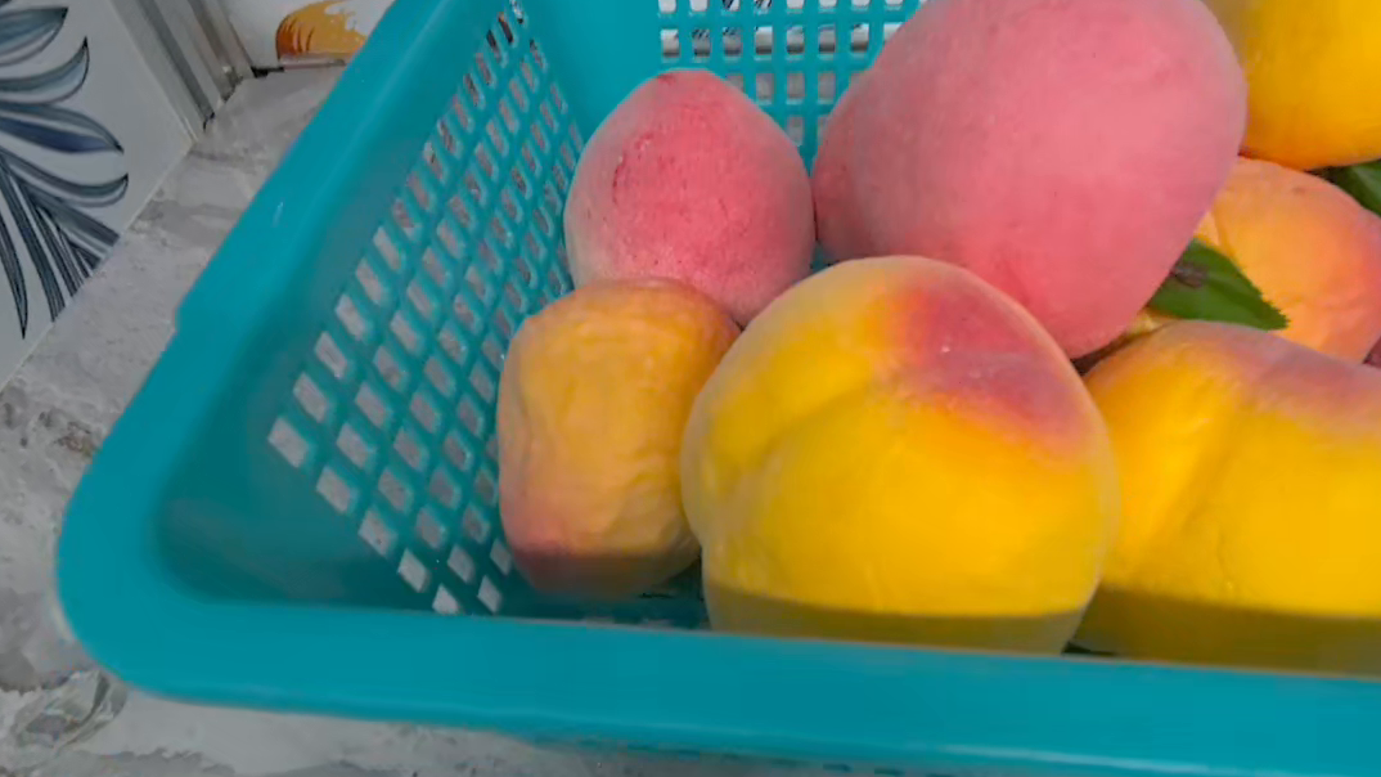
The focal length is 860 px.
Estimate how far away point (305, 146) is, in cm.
18.2
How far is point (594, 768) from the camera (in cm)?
20.6
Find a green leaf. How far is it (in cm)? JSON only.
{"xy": [1208, 293], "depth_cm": 18.1}
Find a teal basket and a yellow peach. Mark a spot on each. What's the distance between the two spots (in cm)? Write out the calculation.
Teal basket: at (282, 566), depth ≈ 15.0 cm
Yellow peach: at (899, 476), depth ≈ 12.4 cm
Difference in the image plane ≈ 10.3 cm
Depth difference = 15.0 - 12.4 = 2.6 cm
Total distance = √(difference in the image plane² + depth difference²) = √(10.3² + 2.6²) = 10.6 cm
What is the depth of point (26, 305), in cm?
37.8
